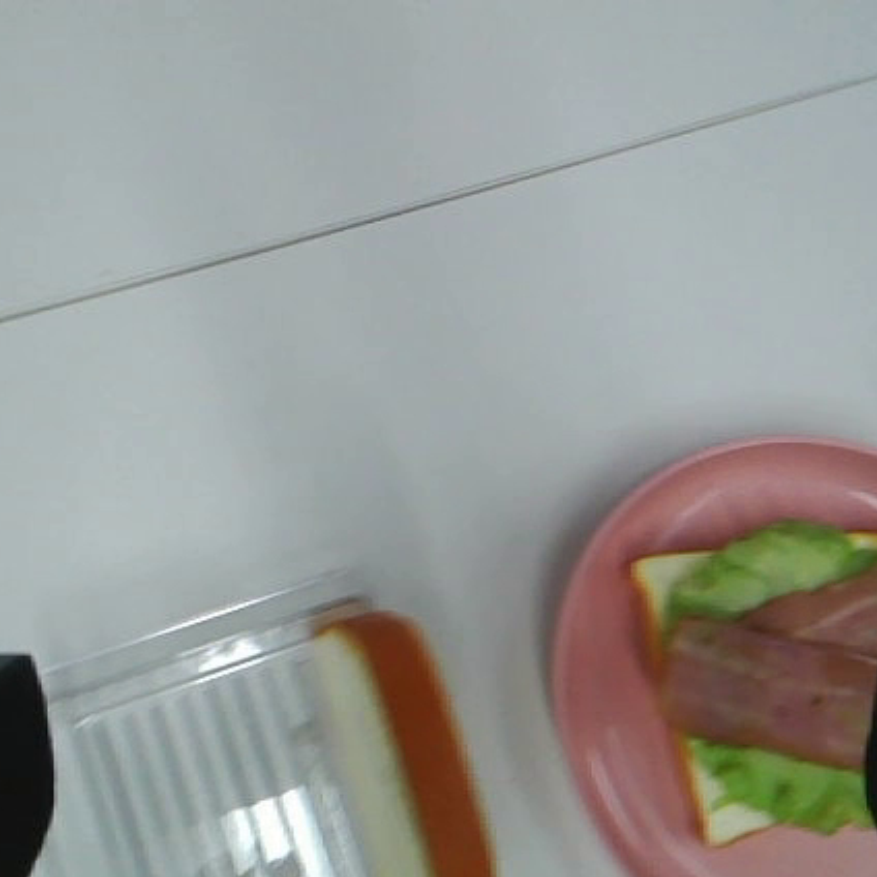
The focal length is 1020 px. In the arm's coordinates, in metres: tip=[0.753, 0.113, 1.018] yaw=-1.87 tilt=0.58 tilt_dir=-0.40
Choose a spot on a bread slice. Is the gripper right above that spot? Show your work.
Bread slice: pixel (404, 776)
Where the gripper would land: (404, 695)
Offset right in the image ≈ 0.000 m
Offset up in the image ≈ -0.021 m
Image right, in the arm's axes = (cos(yaw), sin(yaw)) = (cos(-1.87), sin(-1.87)) = (-0.295, -0.956)
Image up, in the arm's axes = (-sin(yaw), cos(yaw)) = (0.956, -0.295)
Move = offset right * image right + offset up * image up = 0.000 * (-0.295, -0.956) + (-0.021) * (0.956, -0.295) = (-0.020, 0.006) m
Goal = tip + move = (0.753, 0.113) + (-0.020, 0.006) = (0.733, 0.119) m
Distance to move = sqrt((-0.020)^2 + 0.006^2) = 0.021 m
Lined up (within 0.02 m)? 0.021 >= 0.02, so no
